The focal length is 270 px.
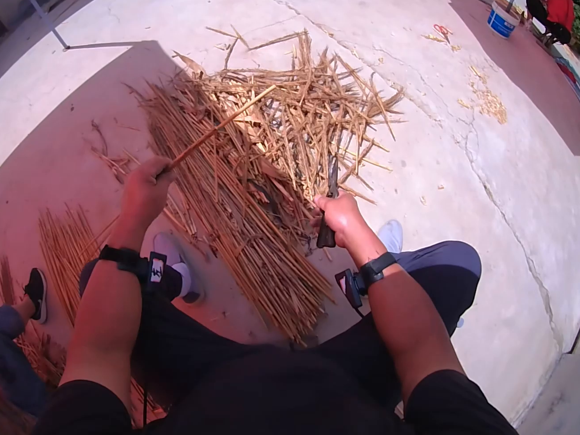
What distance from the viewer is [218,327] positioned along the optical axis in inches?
32.04

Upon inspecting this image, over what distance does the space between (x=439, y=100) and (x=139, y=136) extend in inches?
53.90

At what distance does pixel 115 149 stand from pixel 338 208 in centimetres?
99.6

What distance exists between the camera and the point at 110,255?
0.350 m

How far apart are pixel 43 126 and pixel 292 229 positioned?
1.464 m

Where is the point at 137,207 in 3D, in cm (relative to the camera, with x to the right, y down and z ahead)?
(-24.0, -1.3, 38.3)

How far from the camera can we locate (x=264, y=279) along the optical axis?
79.1 centimetres

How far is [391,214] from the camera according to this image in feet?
3.032

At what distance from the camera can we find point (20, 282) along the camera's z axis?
0.772 metres

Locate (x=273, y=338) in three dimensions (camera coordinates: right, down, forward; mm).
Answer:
(-43, 392, 821)

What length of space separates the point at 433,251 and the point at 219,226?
620 millimetres

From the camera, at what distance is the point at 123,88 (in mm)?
1021

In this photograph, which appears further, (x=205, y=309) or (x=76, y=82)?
(x=76, y=82)

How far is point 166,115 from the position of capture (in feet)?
3.063

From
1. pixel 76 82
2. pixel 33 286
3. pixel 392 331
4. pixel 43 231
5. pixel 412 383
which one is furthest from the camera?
pixel 76 82

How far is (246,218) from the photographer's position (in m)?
0.846

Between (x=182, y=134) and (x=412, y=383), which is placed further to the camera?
(x=182, y=134)

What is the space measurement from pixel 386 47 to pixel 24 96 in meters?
2.383

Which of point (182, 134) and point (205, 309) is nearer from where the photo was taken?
point (205, 309)

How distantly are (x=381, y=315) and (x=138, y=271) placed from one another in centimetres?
38.1

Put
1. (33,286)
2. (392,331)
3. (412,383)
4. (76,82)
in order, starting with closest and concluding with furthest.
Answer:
(412,383) → (392,331) → (33,286) → (76,82)

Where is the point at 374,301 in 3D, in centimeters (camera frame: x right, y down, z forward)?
(13.6, 13.3, 40.4)

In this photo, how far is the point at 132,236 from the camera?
14.86 inches
